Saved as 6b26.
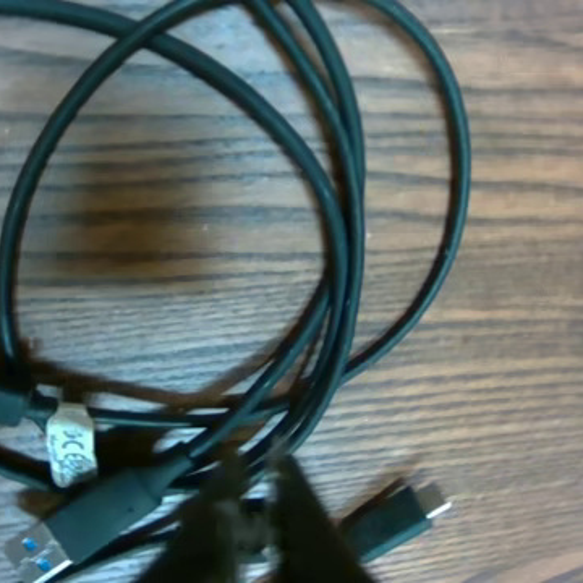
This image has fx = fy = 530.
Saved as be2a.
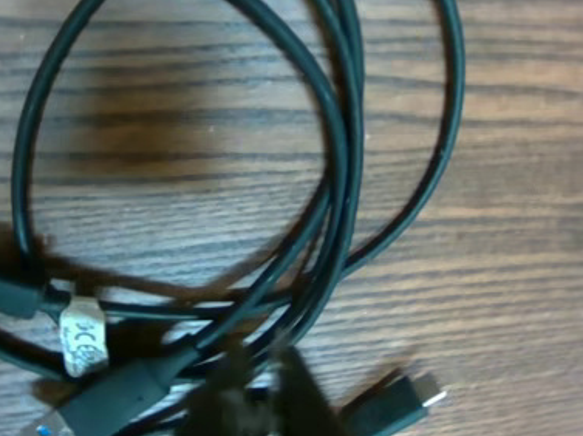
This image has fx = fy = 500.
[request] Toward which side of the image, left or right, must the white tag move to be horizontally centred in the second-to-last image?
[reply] Right
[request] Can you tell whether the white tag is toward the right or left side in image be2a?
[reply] Left
